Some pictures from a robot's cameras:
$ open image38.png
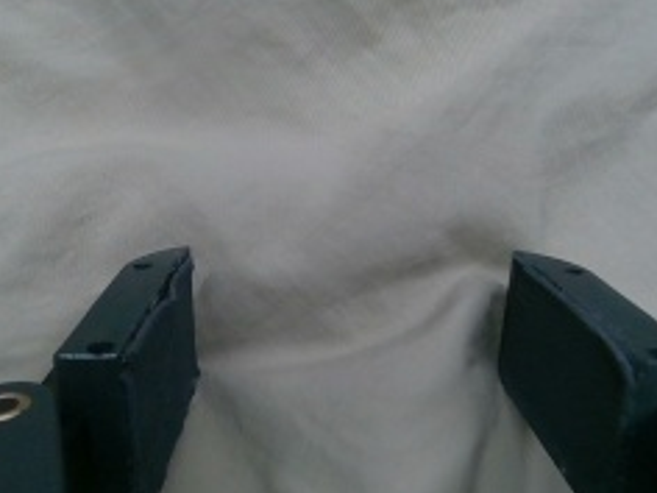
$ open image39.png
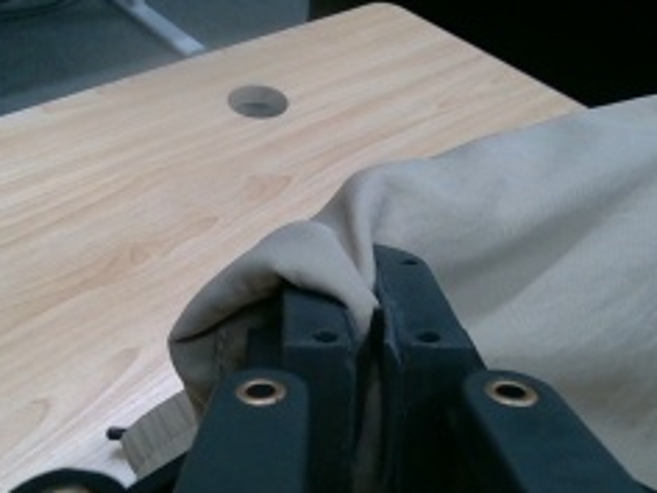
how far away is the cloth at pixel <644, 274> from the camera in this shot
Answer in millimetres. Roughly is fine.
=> 157 millimeters.
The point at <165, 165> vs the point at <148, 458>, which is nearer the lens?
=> The point at <148, 458>.
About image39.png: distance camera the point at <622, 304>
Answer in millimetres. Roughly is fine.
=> 149 millimeters.
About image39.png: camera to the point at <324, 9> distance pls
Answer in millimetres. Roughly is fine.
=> 1502 millimeters.
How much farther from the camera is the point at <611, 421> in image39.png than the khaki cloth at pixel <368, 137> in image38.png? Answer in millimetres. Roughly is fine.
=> 38 millimeters.
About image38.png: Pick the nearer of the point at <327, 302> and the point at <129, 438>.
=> The point at <129, 438>.
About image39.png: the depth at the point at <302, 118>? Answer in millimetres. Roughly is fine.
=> 481 millimeters.
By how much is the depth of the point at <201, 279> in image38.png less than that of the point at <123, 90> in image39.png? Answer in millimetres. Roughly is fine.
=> 375 millimeters.
